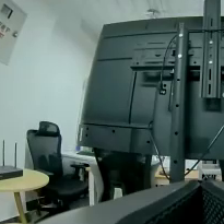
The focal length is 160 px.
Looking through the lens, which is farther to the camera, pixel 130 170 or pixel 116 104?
pixel 130 170

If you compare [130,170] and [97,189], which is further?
[97,189]

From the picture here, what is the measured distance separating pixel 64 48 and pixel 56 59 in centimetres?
24.6

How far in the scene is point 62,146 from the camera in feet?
8.28

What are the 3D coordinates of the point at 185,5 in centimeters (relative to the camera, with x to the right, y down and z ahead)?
(88.9, -152.4, 192.3)

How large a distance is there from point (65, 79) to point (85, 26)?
105.6 centimetres

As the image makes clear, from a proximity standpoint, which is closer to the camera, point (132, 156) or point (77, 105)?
point (132, 156)

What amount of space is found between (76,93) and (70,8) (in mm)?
1303

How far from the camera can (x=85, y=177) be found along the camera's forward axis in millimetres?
2228

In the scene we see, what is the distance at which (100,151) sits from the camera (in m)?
1.41

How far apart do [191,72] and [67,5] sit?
2507 millimetres

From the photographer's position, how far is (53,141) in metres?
2.28

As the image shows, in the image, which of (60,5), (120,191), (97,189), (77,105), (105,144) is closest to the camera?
(105,144)

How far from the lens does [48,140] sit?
2.21m

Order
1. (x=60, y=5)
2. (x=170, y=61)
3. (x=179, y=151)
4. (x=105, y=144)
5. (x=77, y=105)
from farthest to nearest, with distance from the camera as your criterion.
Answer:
(x=77, y=105) > (x=60, y=5) > (x=105, y=144) > (x=170, y=61) > (x=179, y=151)

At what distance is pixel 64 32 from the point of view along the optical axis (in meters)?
2.45

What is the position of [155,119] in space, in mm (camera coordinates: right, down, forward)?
(165, 31, 640)

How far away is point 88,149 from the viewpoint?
2.57 metres

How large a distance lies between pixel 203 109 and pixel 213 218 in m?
0.54

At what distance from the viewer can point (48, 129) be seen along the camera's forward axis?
2210 millimetres

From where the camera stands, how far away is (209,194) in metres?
0.08

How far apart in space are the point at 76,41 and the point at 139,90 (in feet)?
7.86

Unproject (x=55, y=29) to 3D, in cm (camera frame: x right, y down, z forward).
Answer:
(-83.1, -106.6, 225.8)
